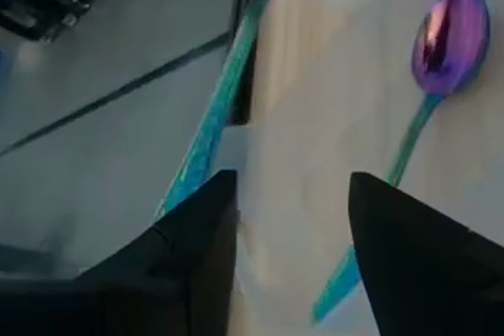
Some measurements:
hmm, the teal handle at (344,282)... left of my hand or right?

Right, that's it.

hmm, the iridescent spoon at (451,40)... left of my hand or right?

Right, that's it.

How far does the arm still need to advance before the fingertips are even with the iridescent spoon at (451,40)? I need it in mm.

Looks like 158 millimetres.

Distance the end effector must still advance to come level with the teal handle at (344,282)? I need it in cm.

Approximately 8.9 centimetres.

